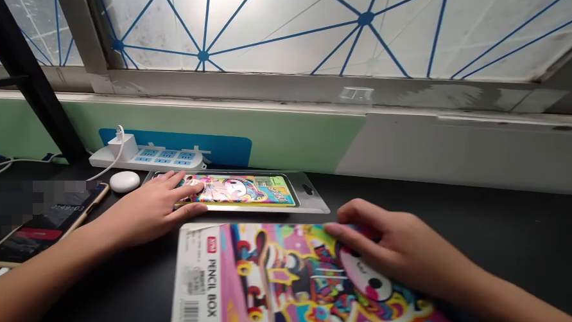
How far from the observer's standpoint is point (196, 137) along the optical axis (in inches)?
15.78

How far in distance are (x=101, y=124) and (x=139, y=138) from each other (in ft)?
0.310

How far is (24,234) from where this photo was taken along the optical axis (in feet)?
0.593

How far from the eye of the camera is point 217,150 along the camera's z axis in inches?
16.93

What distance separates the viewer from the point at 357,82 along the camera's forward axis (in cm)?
43.8

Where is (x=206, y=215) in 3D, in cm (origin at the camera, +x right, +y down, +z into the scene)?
(-11.8, 11.1, 30.1)

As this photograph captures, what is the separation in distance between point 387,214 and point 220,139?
0.302 meters

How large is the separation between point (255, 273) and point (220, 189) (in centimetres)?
15.4

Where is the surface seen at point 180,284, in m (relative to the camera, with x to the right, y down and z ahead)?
(-0.096, 0.153, 0.183)

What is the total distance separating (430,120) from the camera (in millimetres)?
457

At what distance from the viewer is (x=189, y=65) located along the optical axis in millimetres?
347

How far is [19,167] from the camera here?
312 mm

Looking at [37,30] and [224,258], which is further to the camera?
[37,30]

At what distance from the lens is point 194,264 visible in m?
0.195

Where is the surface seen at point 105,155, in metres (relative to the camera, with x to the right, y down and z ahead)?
(-0.365, -0.009, 0.327)

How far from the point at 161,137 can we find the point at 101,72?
22.1 centimetres

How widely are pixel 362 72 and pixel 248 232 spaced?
0.415 metres

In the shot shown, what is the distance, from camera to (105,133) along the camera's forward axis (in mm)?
348

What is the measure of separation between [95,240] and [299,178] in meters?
0.316
